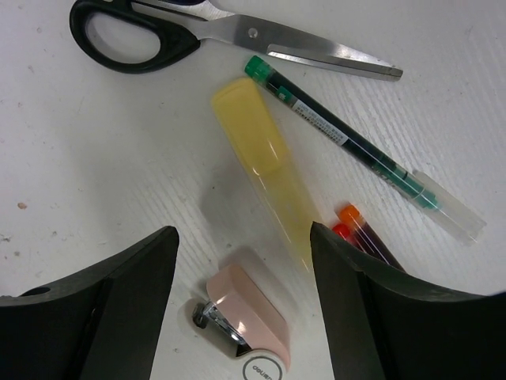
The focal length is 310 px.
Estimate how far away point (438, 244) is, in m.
0.162
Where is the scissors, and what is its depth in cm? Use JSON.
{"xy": [182, 23], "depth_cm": 14.5}
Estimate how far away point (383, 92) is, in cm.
14.7
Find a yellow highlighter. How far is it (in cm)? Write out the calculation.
Position in the image: (254, 134)
Endpoints: (254, 185), (293, 165)
Size in the image = sqrt((293 - 254)^2 + (185 - 165)^2) = 44 px
Real size ≈ 2.2 cm
Distance = focal length * real size / size in the image = 310 * 2.2 / 44 = 15.5 cm
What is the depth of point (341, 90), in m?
0.149
